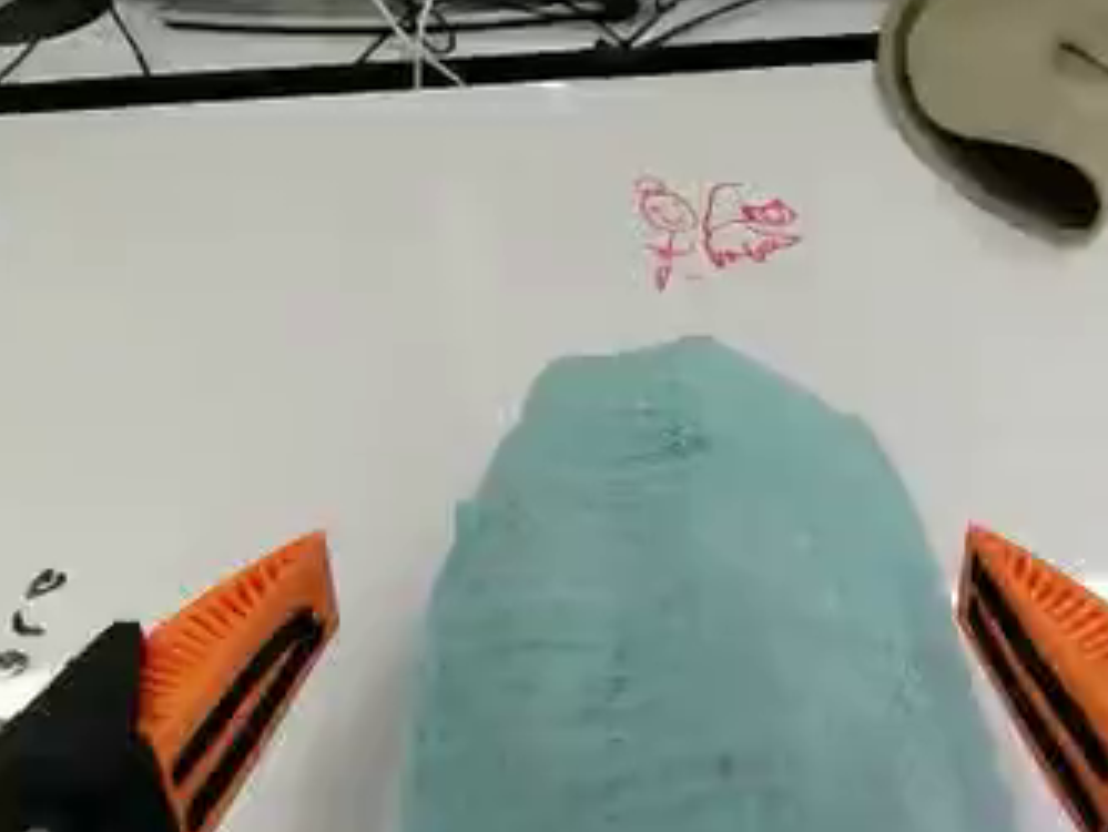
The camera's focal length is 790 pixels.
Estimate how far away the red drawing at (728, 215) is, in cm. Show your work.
Physical size ≈ 7.1 cm
Opposite edges: (649, 234), (785, 203)
Size in the image = √((785 − 649)² + (234 − 203)²) = 139 px
Depth = focal length × physical size / size in the image = 790 × 7.1 / 139 = 40.4 cm
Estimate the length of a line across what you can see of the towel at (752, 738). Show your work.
Physical size ≈ 13.9 cm
Opposite edges: (405, 823), (968, 687)
Size in the image = √((968 − 405)² + (823 − 687)²) = 579 px
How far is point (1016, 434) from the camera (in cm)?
29.7
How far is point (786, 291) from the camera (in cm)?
35.0
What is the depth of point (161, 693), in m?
0.125
